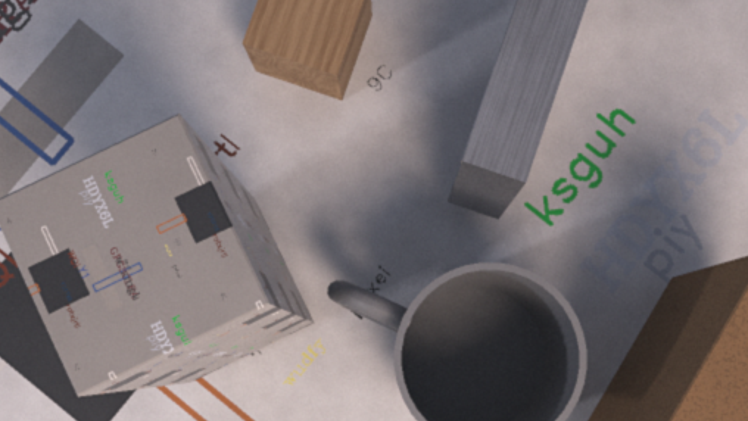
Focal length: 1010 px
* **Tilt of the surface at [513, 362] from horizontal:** 0 degrees
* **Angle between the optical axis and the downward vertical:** 8 degrees
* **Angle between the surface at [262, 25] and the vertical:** 90 degrees
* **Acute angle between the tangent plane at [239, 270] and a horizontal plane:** 0 degrees
